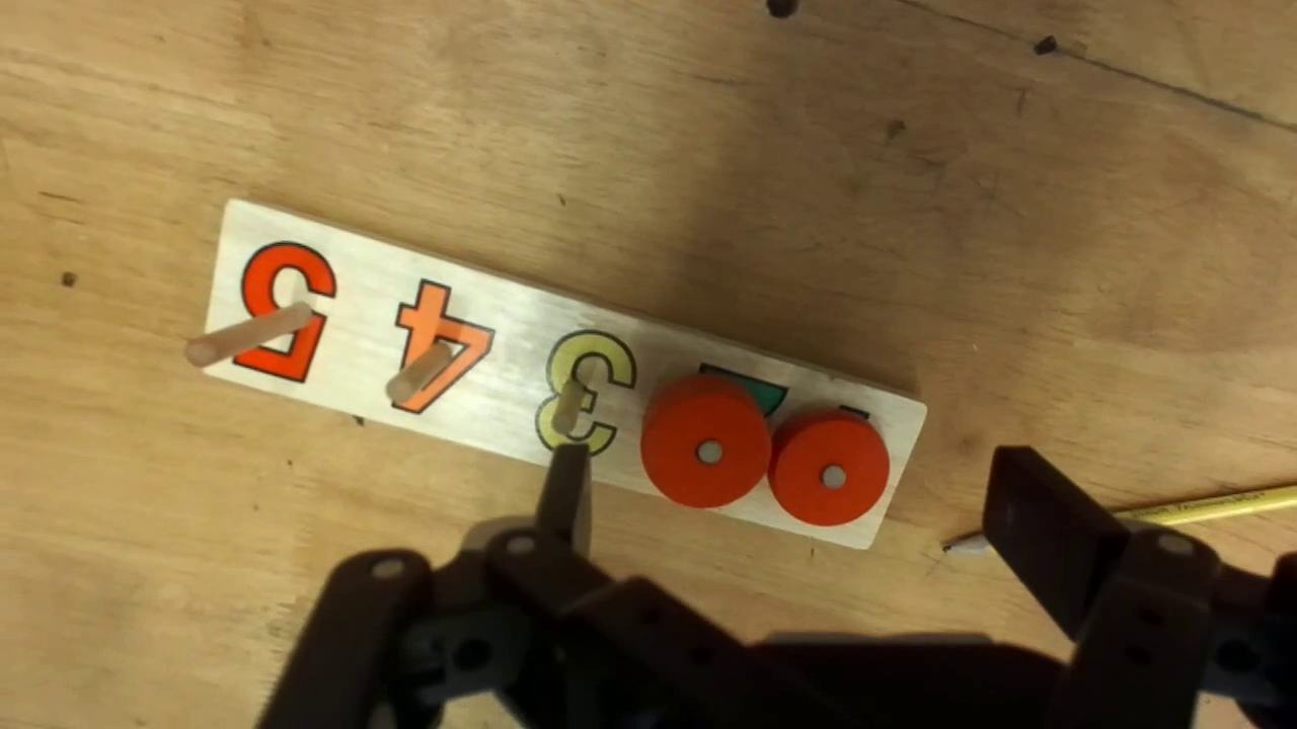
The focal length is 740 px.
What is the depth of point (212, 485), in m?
0.240
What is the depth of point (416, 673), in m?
0.108
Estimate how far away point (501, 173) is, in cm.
21.6
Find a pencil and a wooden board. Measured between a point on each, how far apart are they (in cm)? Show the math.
Pencil: pixel (1215, 504), depth ≈ 24.4 cm
Wooden board: pixel (513, 354), depth ≈ 22.2 cm
Difference in the image plane ≈ 23.2 cm
Depth difference = 24.4 - 22.2 = 2.2 cm
Distance = sqrt(difference in the image plane^2 + depth difference^2) = sqrt(23.2^2 + 2.2^2) = 23.3 cm
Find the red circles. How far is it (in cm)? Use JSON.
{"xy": [683, 452], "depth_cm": 20.5}
